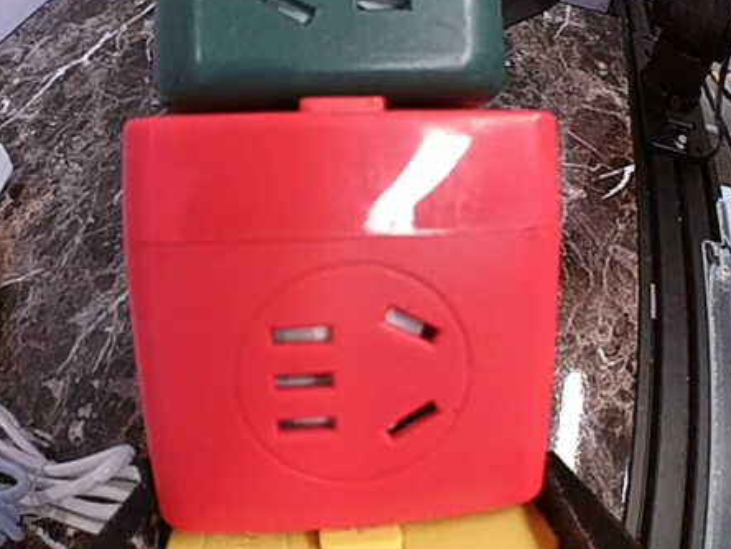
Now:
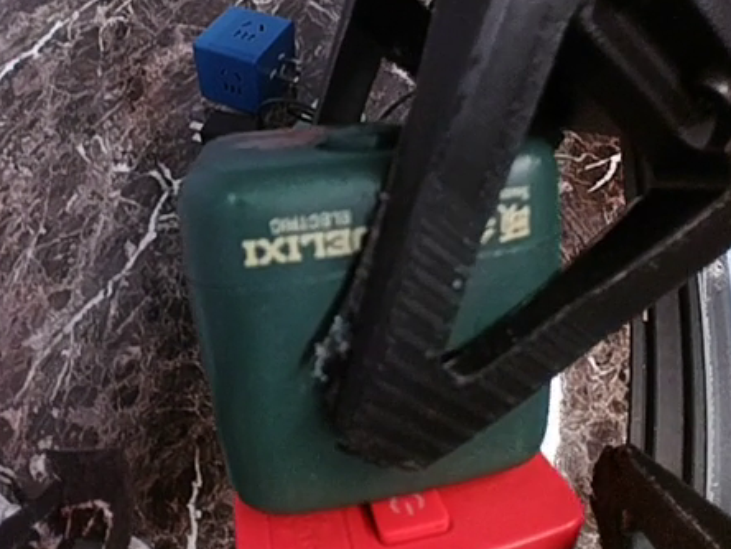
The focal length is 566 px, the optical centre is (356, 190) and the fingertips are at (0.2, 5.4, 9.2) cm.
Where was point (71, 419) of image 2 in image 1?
[111, 389]
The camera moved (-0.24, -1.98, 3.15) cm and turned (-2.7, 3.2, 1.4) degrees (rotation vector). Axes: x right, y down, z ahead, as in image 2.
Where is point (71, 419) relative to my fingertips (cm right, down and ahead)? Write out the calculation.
Match in image 1: (111, 389)
Lens distortion: too large to triangulate
Depth by eye ≈ 28.4 cm
Right of the camera ≈ -16.7 cm
Down from the camera ≈ 13.4 cm
Offset = (right, down, depth) − fingertips = (-16.7, 13.4, 28.4) − (0.2, 5.4, 9.2) = (-16.9, 8.0, 19.2) cm
Between the fingers? no
